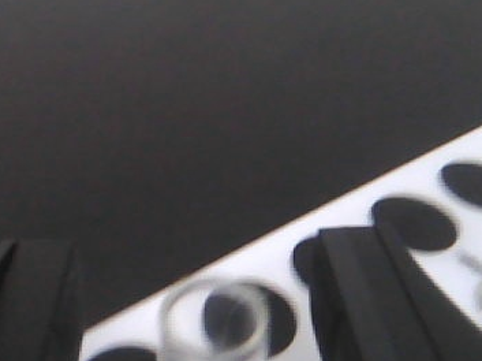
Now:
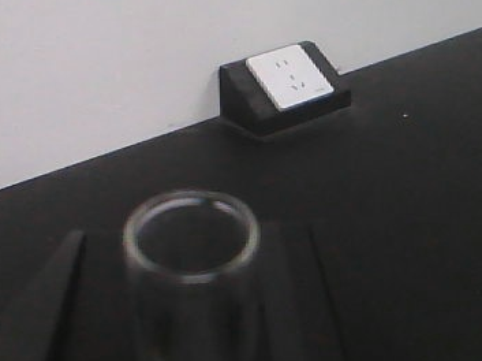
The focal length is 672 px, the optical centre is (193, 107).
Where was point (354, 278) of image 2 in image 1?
[329, 29]
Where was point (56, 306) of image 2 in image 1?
on the gripper
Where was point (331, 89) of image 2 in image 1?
out of view
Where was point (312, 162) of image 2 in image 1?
out of view
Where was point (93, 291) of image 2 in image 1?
on the gripper
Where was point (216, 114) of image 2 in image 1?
out of view
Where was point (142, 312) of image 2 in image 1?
on the gripper
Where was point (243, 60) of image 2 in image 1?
out of view
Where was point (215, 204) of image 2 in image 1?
on the gripper
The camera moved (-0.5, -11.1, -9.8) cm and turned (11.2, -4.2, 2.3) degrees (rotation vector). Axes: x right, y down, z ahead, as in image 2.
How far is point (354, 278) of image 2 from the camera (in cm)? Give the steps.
Same point in image 1: (329, 29)
Lens distortion: small
Without the rotation = (329, 29) rotated by (-11.2, 4.2, -2.3) degrees = (380, 154)
Parallax in y = 154 - 278 = -124 px
Pixels from centre = 154 - 107 = 47 px
Depth = (focal length * move down - pixels from centre * move ahead) / parallax = (672 * (-11.1) - 47 * (-9.8)) / (-124) = (-7459.2 - (-460.6)) / (-124) = -6998.6 / (-124) = 56.4 cm
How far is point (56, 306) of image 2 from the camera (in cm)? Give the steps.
Same point in image 1: it moves with the camera, so can't triangulate
Depth by eye ~ 9.6 cm
